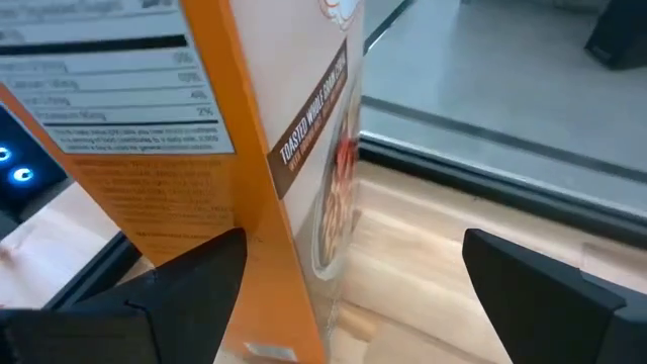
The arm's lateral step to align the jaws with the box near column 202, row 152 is 4.2 centimetres to the left.
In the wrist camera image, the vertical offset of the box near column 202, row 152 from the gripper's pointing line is 3.4 centimetres up.
